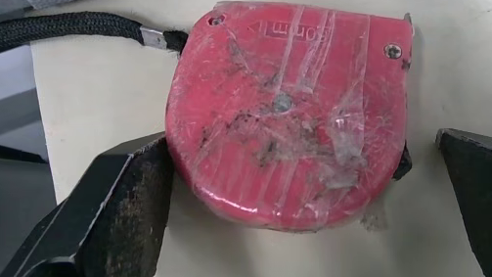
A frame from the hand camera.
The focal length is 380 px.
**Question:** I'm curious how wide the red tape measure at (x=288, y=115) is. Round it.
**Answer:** About 6 centimetres, judging by the image.

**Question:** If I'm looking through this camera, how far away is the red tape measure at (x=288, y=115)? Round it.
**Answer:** Estimated at 9 centimetres.

